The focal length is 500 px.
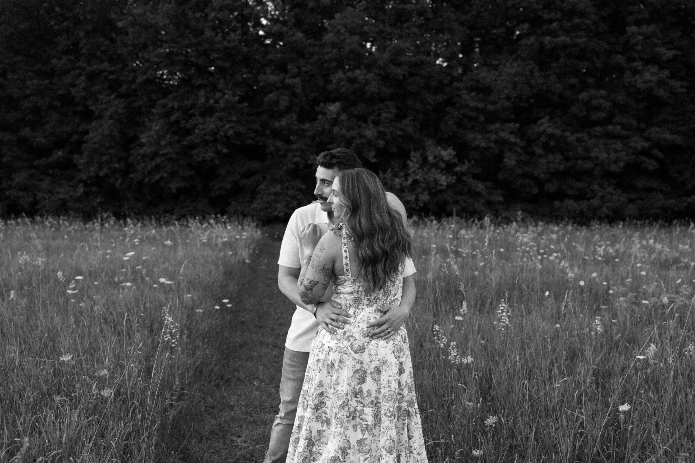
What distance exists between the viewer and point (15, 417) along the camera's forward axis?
273 centimetres

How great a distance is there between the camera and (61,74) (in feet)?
67.5

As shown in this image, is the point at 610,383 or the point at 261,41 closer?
the point at 610,383

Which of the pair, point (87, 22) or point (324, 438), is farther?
point (87, 22)

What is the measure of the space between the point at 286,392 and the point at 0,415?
156cm

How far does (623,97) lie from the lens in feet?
66.5

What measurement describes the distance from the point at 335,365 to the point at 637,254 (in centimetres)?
632

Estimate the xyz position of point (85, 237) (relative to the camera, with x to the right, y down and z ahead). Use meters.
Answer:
(-5.30, 0.13, 10.20)

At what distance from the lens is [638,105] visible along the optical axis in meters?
20.8

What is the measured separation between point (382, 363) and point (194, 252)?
20.5 ft

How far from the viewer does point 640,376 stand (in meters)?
3.13

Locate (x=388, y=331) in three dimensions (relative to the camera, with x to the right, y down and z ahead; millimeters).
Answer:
(202, 497, 2514)

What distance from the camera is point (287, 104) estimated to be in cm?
1905

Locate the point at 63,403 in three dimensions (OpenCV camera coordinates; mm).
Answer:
(-1654, 1002, 2936)

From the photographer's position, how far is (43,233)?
1091 centimetres

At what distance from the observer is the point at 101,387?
3107 mm

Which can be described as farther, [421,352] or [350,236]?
[421,352]

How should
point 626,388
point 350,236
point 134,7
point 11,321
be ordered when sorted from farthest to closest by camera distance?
point 134,7, point 11,321, point 626,388, point 350,236

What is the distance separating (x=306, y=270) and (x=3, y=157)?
71.6ft

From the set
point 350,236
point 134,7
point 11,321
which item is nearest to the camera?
point 350,236

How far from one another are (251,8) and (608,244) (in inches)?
650

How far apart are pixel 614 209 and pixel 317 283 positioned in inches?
813

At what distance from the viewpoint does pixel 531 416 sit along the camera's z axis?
2.89 meters
